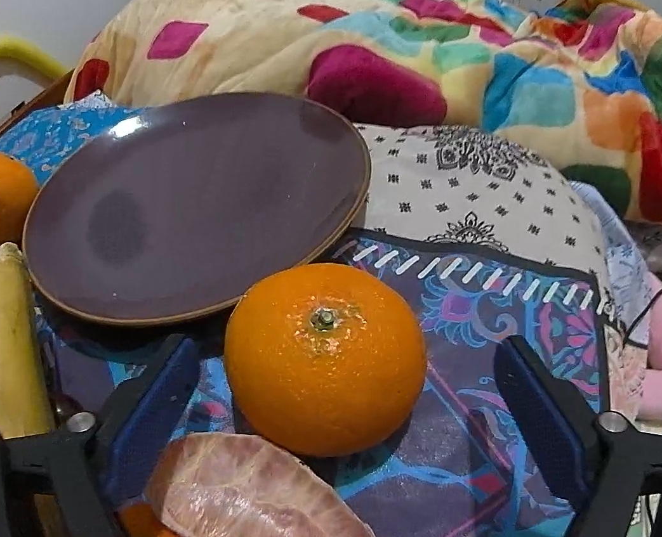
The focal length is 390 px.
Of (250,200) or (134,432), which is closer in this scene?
(134,432)

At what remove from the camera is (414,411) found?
0.134 metres

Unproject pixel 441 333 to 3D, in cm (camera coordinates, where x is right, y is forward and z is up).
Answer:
(4.4, 15.3, -2.7)

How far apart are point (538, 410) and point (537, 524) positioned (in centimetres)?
6.1

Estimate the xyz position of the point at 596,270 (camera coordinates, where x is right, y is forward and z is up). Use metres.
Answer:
(0.137, 0.170, -0.004)

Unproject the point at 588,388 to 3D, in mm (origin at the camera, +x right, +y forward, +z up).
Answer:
(104, 130, -52)

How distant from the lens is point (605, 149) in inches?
13.62

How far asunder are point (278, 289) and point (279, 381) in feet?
0.092

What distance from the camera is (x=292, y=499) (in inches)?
3.69

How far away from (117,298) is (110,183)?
0.101 m

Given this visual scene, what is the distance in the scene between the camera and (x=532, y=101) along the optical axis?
15.38 inches

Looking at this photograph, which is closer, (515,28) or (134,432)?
(134,432)

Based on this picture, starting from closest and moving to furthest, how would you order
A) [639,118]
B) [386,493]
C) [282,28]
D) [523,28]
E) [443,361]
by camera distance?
1. [386,493]
2. [443,361]
3. [639,118]
4. [282,28]
5. [523,28]

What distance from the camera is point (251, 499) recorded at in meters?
0.091

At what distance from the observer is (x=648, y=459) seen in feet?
0.164

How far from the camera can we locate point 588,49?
1.772 ft

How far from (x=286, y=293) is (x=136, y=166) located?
172 mm

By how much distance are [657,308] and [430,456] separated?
381mm

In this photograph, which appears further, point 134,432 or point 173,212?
point 173,212

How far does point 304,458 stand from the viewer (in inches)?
4.85

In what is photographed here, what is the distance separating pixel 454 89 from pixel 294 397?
398 millimetres

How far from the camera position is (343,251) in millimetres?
182

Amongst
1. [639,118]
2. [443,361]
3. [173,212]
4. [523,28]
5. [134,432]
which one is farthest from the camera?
[523,28]
